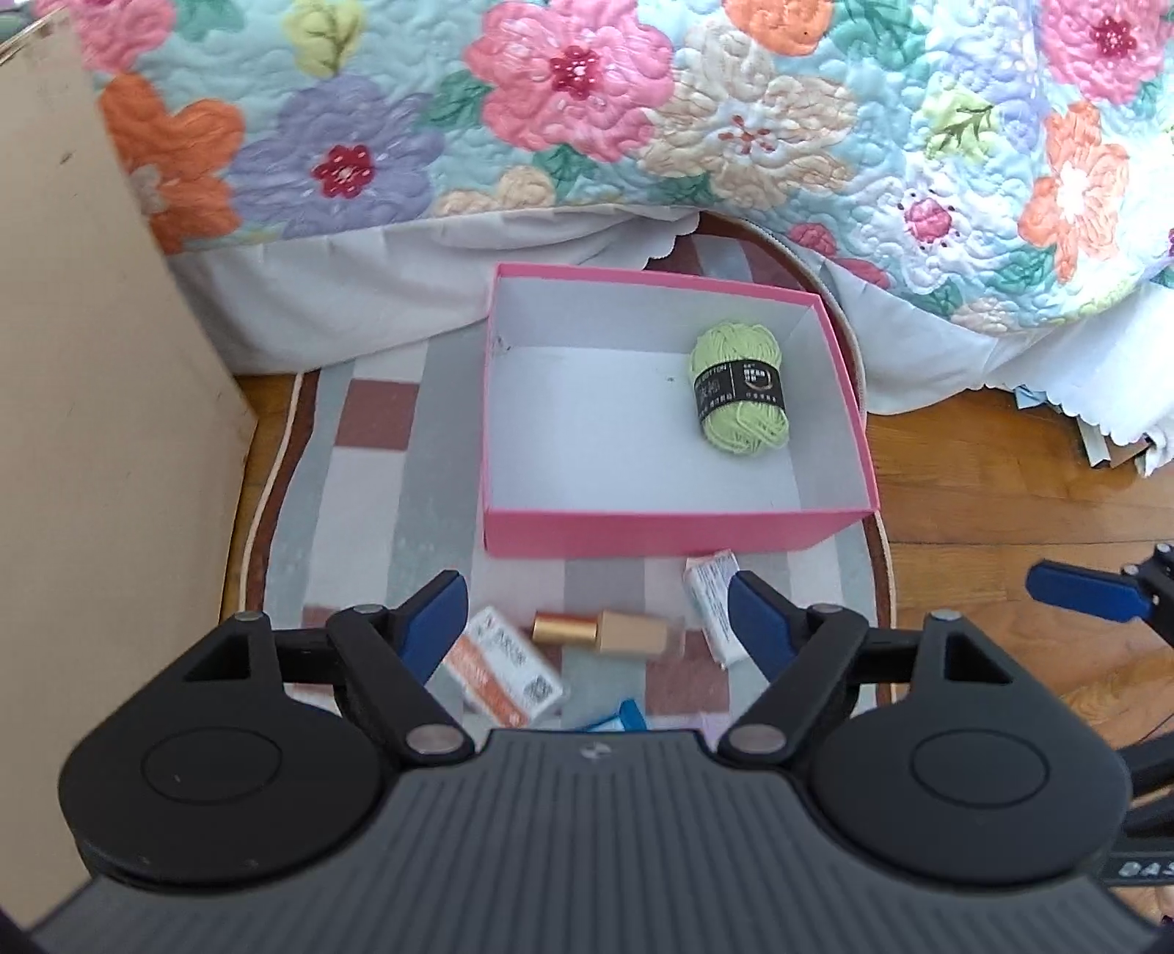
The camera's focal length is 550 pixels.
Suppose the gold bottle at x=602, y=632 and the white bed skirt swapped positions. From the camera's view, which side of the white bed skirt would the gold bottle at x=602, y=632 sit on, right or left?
left

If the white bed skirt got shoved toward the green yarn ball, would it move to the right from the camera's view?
yes

